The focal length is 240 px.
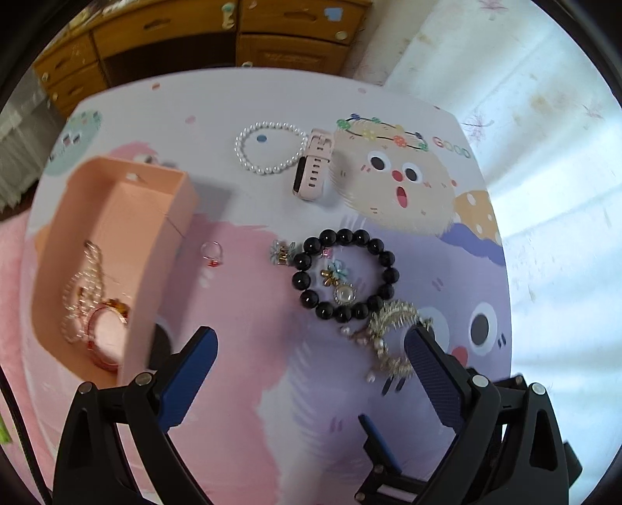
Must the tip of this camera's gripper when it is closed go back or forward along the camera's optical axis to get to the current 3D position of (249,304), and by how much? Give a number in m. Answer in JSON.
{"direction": "forward", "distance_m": 0.055}

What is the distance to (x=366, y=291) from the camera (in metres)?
0.21

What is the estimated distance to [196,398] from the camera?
159 millimetres

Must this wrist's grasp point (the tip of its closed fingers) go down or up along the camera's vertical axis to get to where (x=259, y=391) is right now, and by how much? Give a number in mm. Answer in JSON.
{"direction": "down", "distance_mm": 69}

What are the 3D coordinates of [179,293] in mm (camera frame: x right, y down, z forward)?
(-107, 24, 174)

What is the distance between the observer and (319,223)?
0.695ft

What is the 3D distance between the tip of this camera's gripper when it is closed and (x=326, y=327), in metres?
0.07

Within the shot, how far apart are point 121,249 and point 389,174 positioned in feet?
0.93

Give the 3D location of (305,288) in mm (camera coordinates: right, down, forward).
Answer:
(-3, 20, 190)

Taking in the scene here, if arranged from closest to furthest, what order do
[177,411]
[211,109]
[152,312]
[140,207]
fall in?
[177,411]
[152,312]
[140,207]
[211,109]

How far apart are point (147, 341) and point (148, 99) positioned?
0.960ft

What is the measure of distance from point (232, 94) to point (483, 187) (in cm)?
37.9

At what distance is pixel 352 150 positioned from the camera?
239 millimetres

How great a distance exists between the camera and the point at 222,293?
182 millimetres

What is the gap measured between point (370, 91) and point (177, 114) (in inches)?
10.39

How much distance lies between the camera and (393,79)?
13.58 inches

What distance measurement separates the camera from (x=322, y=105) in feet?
0.81

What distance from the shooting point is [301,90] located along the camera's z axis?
9.74 inches

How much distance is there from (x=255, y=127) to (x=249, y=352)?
0.22 meters

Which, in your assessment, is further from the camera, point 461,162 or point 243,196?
point 461,162

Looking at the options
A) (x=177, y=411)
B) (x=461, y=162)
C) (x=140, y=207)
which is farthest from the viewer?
(x=461, y=162)

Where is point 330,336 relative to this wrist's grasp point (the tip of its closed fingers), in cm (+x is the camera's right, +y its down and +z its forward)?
(1.7, 2.6, 6.3)

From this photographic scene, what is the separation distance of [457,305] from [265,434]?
234mm

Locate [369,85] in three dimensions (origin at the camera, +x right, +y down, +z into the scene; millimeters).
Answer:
(89, -268, 279)

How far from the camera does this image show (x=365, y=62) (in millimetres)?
451

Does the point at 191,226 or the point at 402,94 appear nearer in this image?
the point at 191,226

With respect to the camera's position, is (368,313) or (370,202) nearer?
(368,313)
